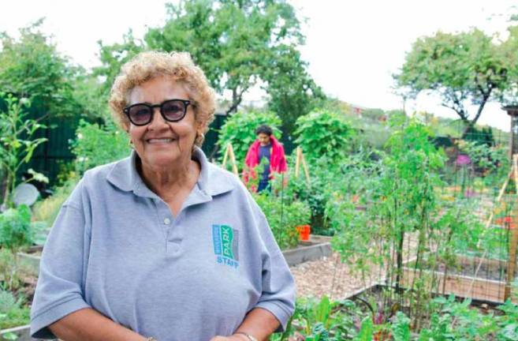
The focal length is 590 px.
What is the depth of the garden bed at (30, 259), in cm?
618.4
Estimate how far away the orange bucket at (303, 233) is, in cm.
820.3
